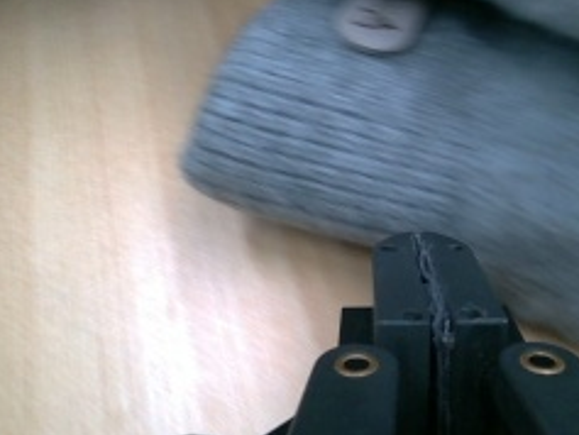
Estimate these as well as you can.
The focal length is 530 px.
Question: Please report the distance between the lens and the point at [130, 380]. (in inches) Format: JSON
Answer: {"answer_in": 4.7}

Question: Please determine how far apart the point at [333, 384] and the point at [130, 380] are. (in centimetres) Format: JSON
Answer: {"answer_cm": 7.0}

